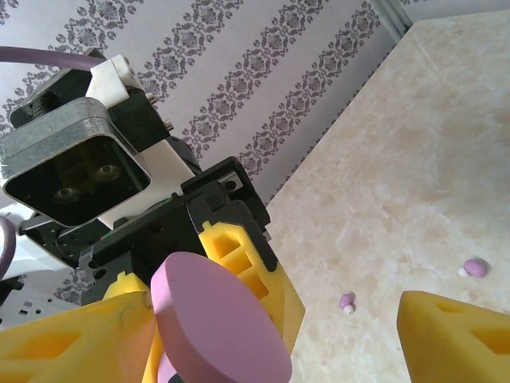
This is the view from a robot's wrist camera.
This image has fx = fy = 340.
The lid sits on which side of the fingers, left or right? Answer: Left, as far as I can tell.
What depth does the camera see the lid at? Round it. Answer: It's roughly 9 cm from the lens.
